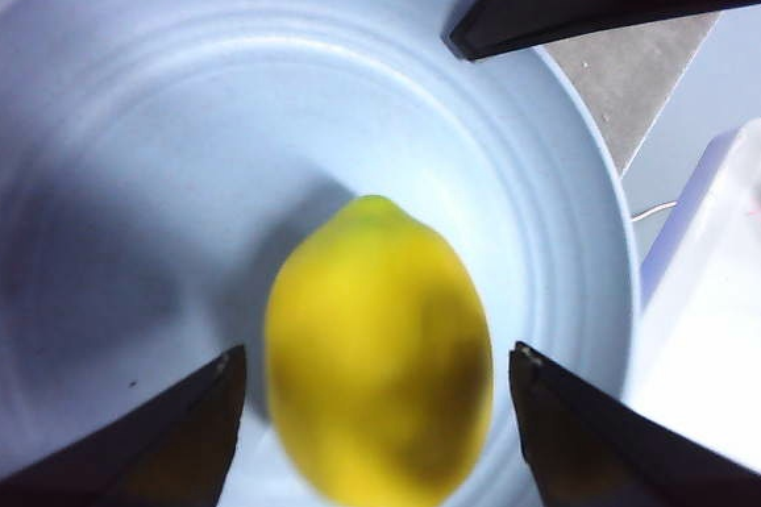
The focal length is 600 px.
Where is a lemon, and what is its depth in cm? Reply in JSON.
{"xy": [377, 353], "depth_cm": 13.4}
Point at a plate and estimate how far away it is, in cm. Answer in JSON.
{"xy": [108, 190], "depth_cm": 18.9}
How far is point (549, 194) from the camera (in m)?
0.209
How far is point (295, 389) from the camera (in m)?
0.140
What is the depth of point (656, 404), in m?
0.285
